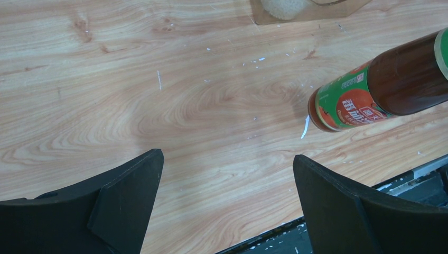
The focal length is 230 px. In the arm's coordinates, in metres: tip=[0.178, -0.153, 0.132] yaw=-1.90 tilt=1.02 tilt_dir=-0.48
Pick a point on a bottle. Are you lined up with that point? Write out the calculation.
Bottle: at (397, 85)
Going straight down, the gripper lands at: (201, 157)
Offset right in the picture: about 0.122 m
Offset up in the picture: about 0.054 m
Picture right, in the arm's axes = (cos(yaw), sin(yaw)) = (cos(-1.90), sin(-1.90)) = (-0.323, -0.946)
Picture up, in the arm's axes = (-sin(yaw), cos(yaw)) = (0.946, -0.323)
Move = offset right * picture right + offset up * picture up = 0.122 * (-0.323, -0.946) + 0.054 * (0.946, -0.323) = (0.012, -0.133) m
Target = tip + move = (0.178, -0.153) + (0.012, -0.133) = (0.190, -0.286) m
Length of the move = sqrt(0.012^2 + (-0.133)^2) = 0.134 m
Lined up (within 0.02 m)? 0.134 >= 0.02, so no
